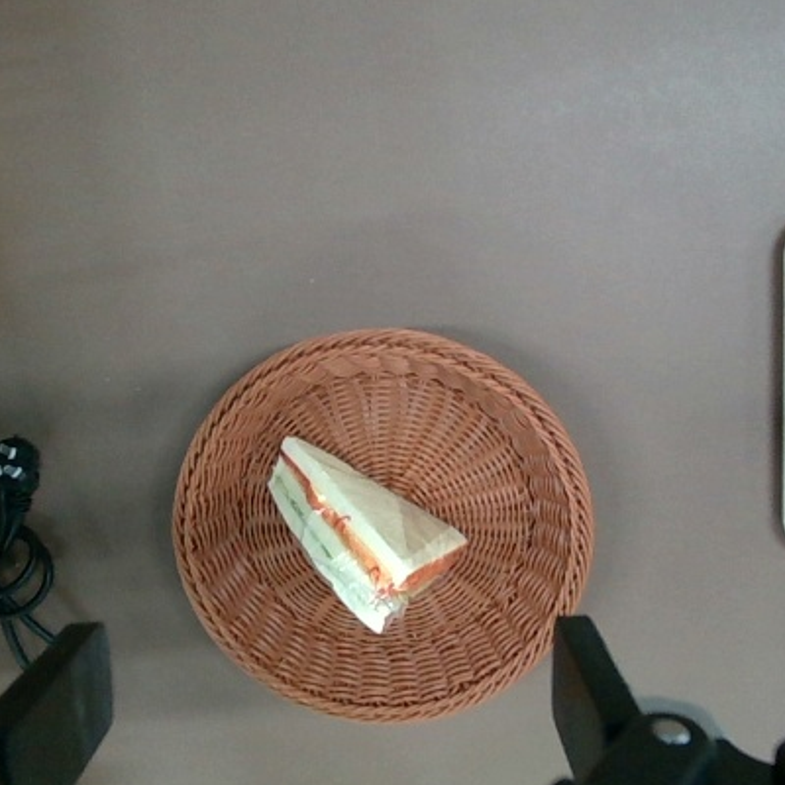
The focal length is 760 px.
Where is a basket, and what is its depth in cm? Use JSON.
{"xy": [417, 409], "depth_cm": 55.0}
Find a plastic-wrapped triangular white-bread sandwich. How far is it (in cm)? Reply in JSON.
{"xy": [369, 536], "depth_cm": 47.5}
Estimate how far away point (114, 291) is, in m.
0.551
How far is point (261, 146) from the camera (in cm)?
53.1
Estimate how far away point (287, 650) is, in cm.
56.9
